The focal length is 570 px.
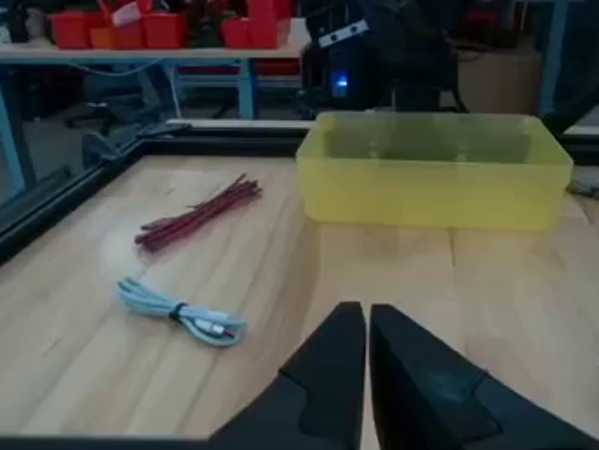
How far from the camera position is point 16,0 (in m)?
2.53

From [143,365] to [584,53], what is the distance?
2888mm

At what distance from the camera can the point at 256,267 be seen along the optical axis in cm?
48.2

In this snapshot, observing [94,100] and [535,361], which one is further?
[94,100]

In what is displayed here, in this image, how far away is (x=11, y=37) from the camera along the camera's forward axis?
8.379ft

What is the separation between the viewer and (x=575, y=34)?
2.68 metres

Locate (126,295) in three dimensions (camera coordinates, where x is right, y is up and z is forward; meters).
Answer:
(-0.127, -0.052, 0.420)

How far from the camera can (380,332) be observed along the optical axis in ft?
0.31

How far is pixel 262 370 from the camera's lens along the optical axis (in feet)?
1.18

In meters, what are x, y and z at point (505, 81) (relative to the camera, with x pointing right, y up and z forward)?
(0.811, 0.563, 2.188)

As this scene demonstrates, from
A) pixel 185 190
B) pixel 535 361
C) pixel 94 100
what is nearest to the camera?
pixel 535 361

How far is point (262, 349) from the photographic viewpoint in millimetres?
378

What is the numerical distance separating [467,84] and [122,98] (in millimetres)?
2345

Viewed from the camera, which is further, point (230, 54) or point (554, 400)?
point (230, 54)

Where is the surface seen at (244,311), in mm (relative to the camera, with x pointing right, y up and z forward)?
(-40, -64, 421)

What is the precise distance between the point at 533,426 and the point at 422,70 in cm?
64.8

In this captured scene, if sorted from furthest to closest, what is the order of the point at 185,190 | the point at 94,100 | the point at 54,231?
1. the point at 94,100
2. the point at 185,190
3. the point at 54,231

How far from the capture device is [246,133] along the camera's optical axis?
0.81 m

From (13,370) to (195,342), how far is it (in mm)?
117

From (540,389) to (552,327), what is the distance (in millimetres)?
71

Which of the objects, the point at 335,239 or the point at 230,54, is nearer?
the point at 335,239

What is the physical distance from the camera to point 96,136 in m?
0.73

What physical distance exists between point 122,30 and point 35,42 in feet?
1.84
